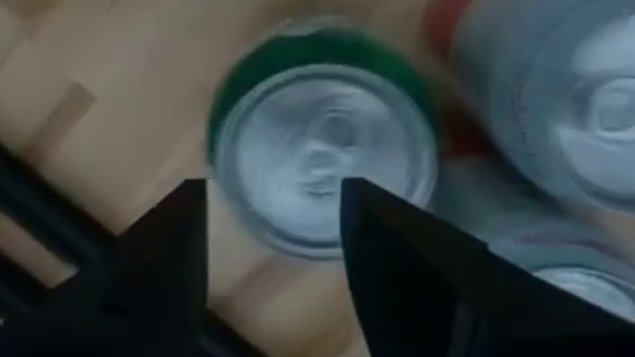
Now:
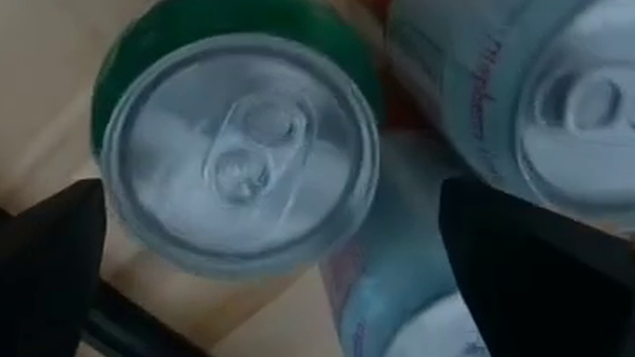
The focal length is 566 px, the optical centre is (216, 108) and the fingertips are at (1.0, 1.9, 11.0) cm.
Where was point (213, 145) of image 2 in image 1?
[300, 148]
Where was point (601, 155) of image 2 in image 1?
[629, 154]
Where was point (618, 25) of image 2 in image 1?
[626, 44]
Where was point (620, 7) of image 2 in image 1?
[626, 30]
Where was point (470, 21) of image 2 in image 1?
[505, 49]
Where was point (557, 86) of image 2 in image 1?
[580, 96]
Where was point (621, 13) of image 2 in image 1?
[628, 34]
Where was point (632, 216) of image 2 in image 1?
out of view
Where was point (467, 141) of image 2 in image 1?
[513, 147]
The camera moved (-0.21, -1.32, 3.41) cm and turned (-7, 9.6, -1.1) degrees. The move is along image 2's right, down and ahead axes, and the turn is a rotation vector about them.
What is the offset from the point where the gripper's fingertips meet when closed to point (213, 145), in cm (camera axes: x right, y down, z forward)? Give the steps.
Match in image 1: (300, 148)
Lens distortion: small
With the camera's turn undone = (300, 148) rotated by (7, -9.6, 1.1) degrees = (204, 79)
Shift in y = 79 - 145 = -66 px
Pixels from centre = 79 - 108 = -29 px
Depth = (focal length * move down - pixels from centre * move ahead) / shift = (566 * (-1.32) - (-29) * 3.41) / (-66) = (-747.12 - (-98.89)) / (-66) = -648.23 / (-66) = 9.8 cm
Right of the camera = (x - centre x) * depth / focal length = (213 - 216) * 9.8 / 566 = -0.1 cm
Down from the camera = (y - centre y) * depth / focal length = (145 - 108) * 9.8 / 566 = 0.6 cm
From the fingertips = (right, down, depth) - fingertips = (-0.1, 0.6, 9.8) - (1.0, 1.9, 11.0) = (-1.1, -1.3, -1.2) cm
Between the fingers? maybe
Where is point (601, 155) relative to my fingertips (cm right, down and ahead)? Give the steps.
Match in image 1: (629, 154)
Lens distortion: small
With the camera's turn undone = (629, 154) rotated by (7, -9.6, 1.1) degrees = (497, 90)
Shift in x = 497 - 601 = -104 px
Pixels from centre = 497 - 216 = 281 px
Depth = (focal length * move right - pixels from centre * move ahead) / shift = (566 * (-0.21) - 281 * 3.41) / (-104) = (-118.86 - 958.21) / (-104) = -1077.07 / (-104) = 10.4 cm
Right of the camera = (x - centre x) * depth / focal length = (601 - 216) * 10.4 / 566 = 7.1 cm
Down from the camera = (y - centre y) * depth / focal length = (155 - 108) * 10.4 / 566 = 0.9 cm
From the fingertips = (right, down, depth) - fingertips = (7.1, 0.9, 10.4) - (1.0, 1.9, 11.0) = (6.1, -1.0, -0.6) cm
Between the fingers? no
